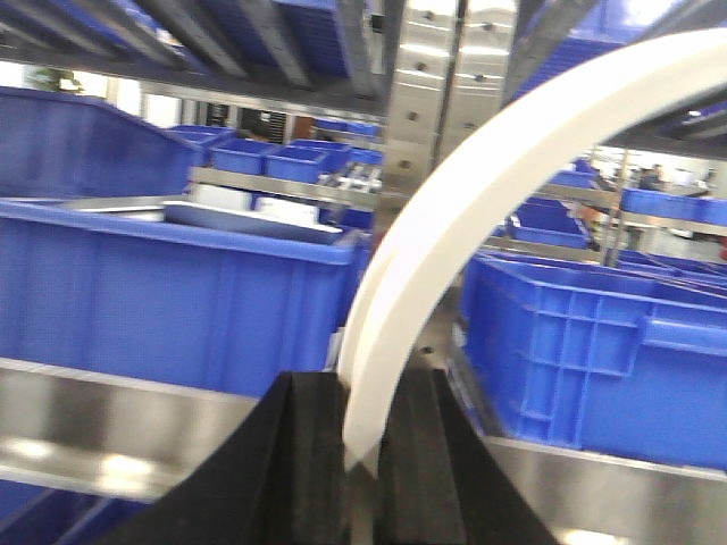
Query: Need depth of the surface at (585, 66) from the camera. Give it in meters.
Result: ~0.095 m
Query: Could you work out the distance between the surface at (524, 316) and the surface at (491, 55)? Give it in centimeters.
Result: ~26.3 cm
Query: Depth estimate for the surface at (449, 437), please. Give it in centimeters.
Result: ~8.9 cm
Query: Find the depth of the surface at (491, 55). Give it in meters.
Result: ~0.567 m
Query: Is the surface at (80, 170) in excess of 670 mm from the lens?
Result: yes
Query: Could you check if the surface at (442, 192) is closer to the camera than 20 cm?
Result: yes
